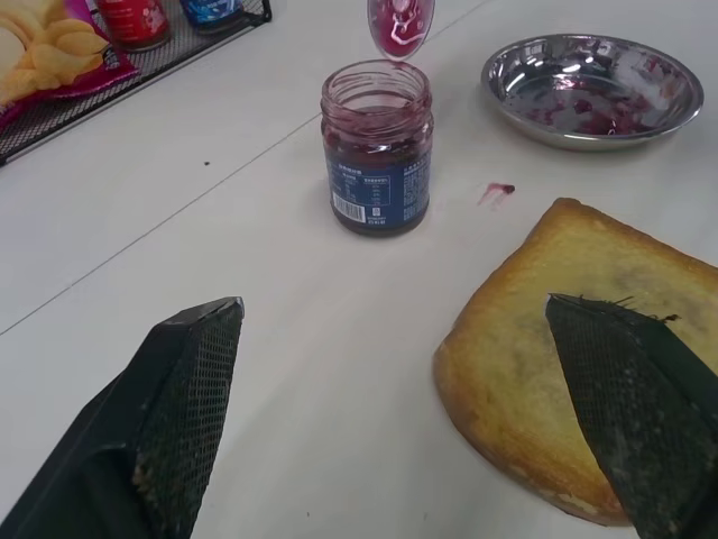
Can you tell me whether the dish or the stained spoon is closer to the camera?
The stained spoon.
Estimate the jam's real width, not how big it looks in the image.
~0.054m.
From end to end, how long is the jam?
~0.089m.
